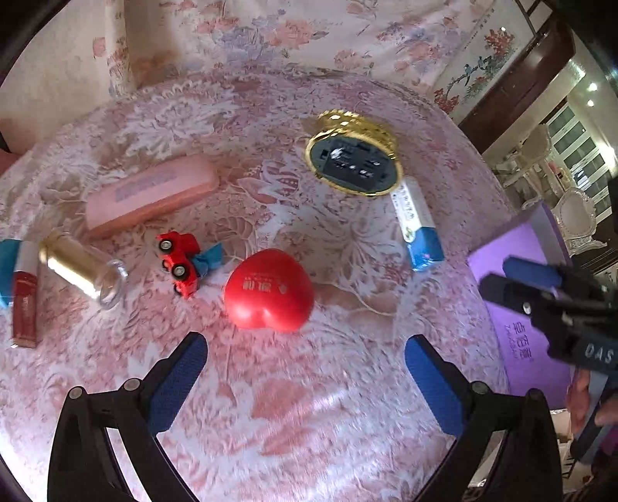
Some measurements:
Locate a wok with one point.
not in the image
Please report the distance between the lens and the blue-and-white box.
about 23.4 cm
Can you see a red heart-shaped squeeze toy? Reply YES or NO.
YES
Find the depth of the pink case.
about 17.8 cm
